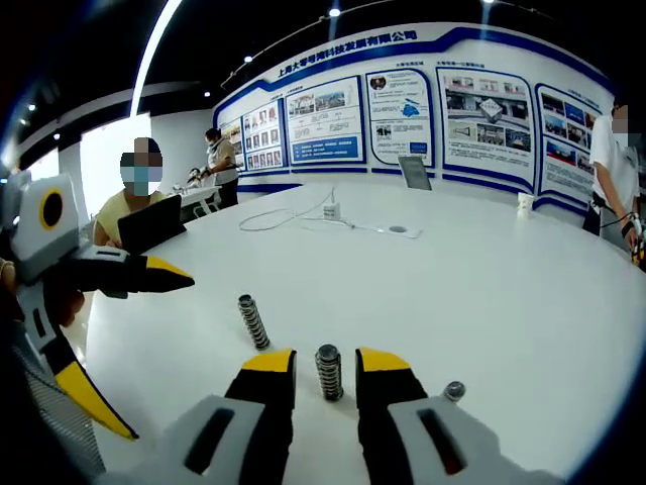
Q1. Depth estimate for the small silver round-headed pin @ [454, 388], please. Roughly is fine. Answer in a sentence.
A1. The picture puts the small silver round-headed pin @ [454, 388] at a depth of 3 inches.

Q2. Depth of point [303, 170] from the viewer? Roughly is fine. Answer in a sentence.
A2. The estimated depth of point [303, 170] from the camera is 110 inches.

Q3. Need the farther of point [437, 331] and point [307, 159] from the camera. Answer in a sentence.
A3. Out of point [437, 331] and point [307, 159], the one further from the camera is point [307, 159].

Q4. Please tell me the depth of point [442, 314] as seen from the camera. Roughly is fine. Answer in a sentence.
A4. Point [442, 314] lies at roughly 8 inches from the camera.

